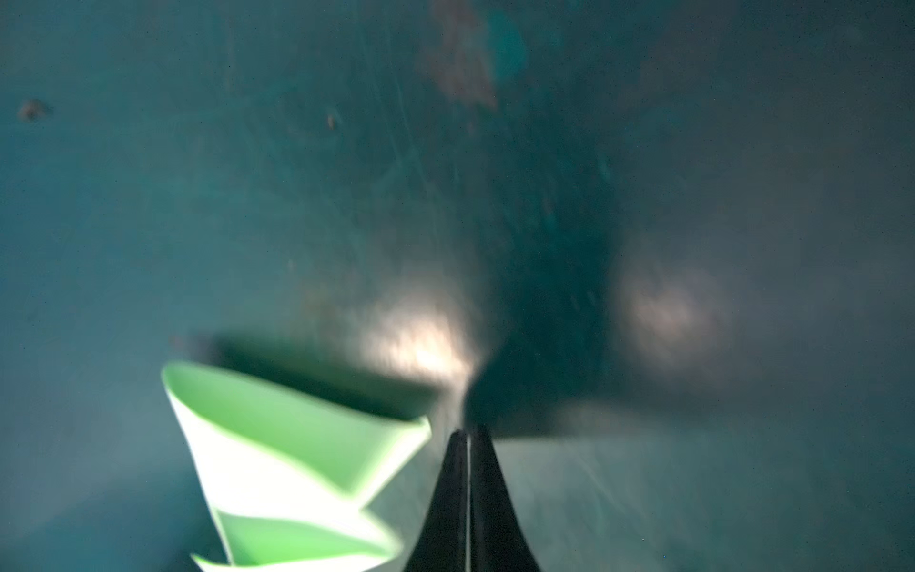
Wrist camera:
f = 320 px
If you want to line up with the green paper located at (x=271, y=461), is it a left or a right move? Left.
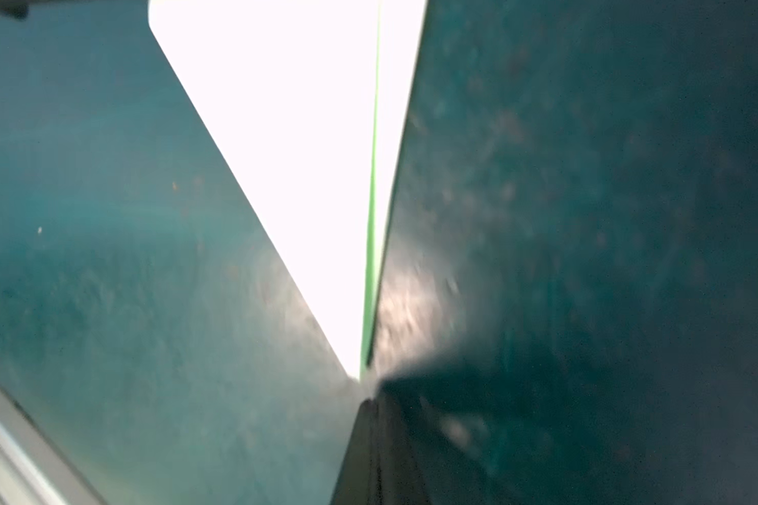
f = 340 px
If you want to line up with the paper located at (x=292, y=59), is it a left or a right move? Left.
